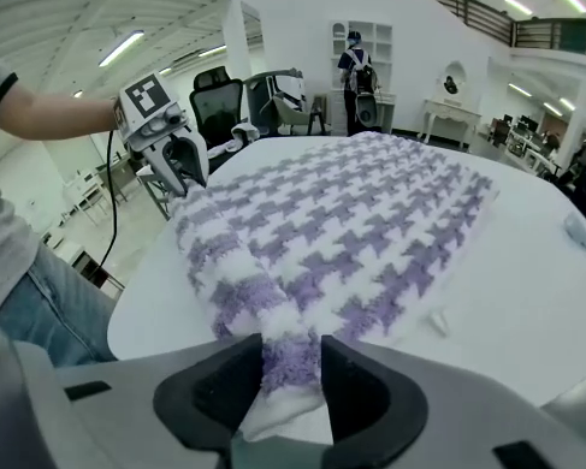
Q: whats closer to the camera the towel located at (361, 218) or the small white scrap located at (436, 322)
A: the small white scrap
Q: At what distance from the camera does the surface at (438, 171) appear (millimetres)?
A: 288 millimetres
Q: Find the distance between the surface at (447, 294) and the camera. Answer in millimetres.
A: 141 millimetres
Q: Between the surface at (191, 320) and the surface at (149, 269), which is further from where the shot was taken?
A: the surface at (149, 269)
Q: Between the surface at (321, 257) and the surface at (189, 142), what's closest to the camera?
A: the surface at (321, 257)
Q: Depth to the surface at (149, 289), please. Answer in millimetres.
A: 192 millimetres
